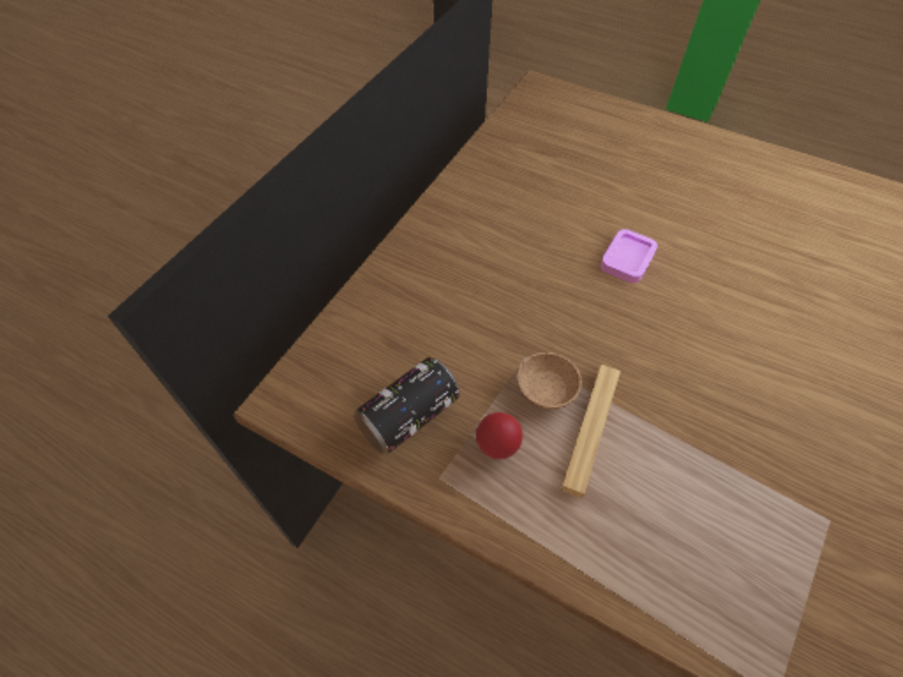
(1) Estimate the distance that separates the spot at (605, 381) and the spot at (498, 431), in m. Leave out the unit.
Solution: 0.18
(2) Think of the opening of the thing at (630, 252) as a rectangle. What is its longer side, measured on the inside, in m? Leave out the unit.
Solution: 0.07
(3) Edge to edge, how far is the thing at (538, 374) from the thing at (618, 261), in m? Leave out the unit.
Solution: 0.19
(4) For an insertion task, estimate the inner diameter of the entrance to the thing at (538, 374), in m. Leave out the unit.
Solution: 0.08
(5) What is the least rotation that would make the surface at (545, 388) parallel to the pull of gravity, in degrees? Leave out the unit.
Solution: 90
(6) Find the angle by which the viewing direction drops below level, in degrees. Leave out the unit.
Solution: 55
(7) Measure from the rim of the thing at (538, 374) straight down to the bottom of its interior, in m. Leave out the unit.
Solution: 0.02
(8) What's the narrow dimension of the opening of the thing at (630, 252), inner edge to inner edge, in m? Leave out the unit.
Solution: 0.05
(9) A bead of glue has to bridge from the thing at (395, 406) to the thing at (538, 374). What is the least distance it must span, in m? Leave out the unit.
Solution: 0.08
